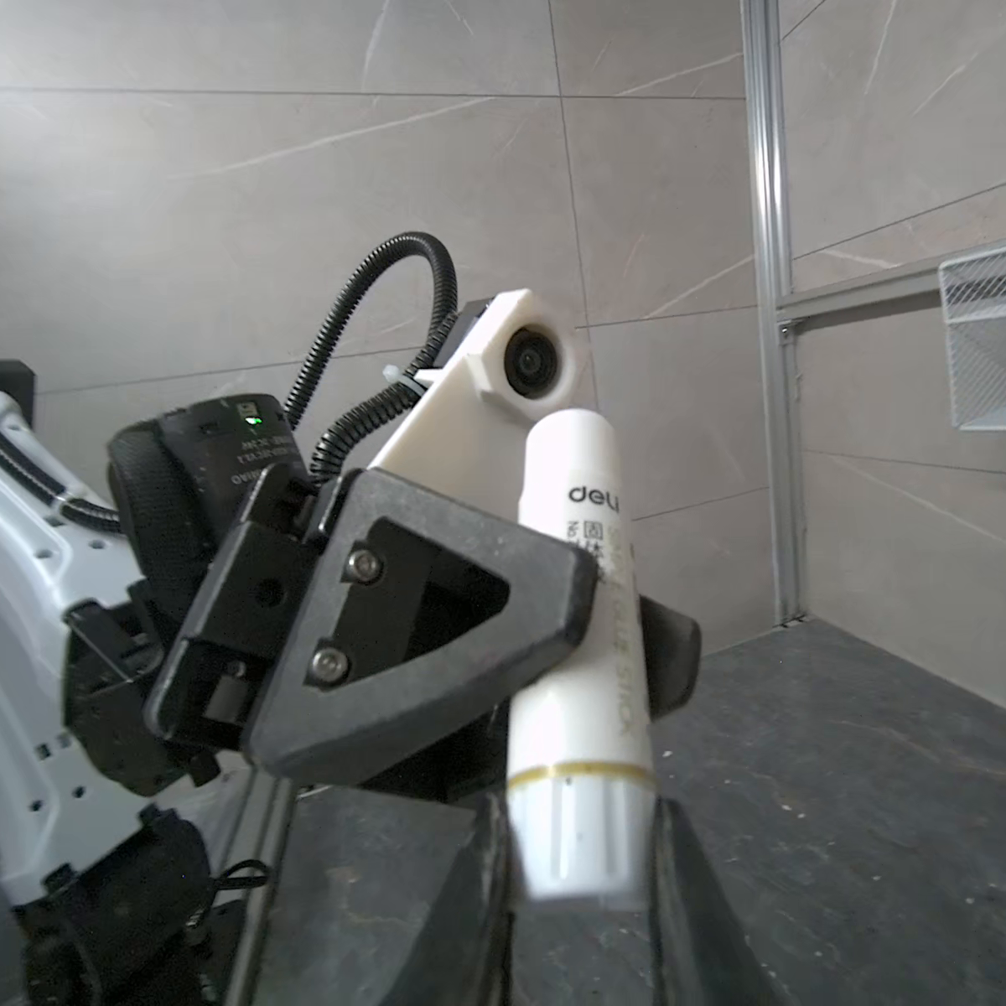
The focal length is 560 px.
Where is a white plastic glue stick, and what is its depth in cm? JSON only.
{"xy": [581, 784], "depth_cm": 8.7}
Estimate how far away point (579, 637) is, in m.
0.089
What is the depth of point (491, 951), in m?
0.066
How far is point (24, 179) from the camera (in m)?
0.542
